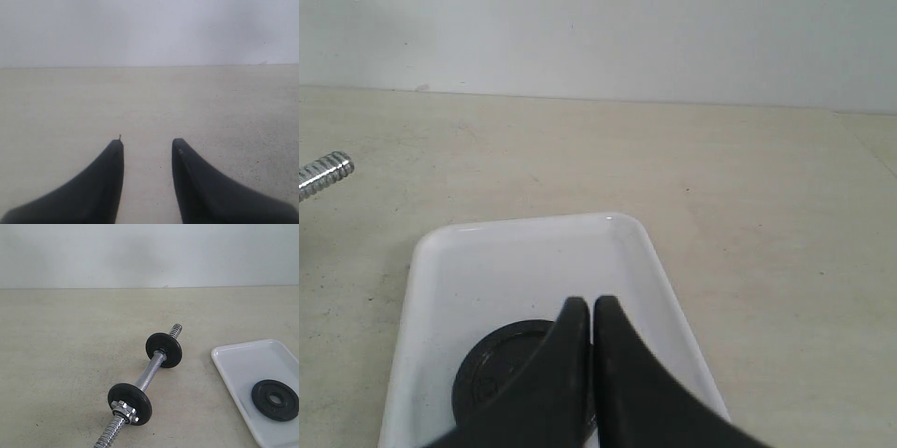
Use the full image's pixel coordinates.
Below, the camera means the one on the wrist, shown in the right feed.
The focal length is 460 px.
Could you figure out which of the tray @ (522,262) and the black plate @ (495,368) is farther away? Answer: the tray
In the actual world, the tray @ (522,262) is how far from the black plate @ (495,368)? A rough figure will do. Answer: 107 mm
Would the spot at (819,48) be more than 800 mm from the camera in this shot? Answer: no
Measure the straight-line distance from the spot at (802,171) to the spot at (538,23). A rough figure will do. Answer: 368 mm
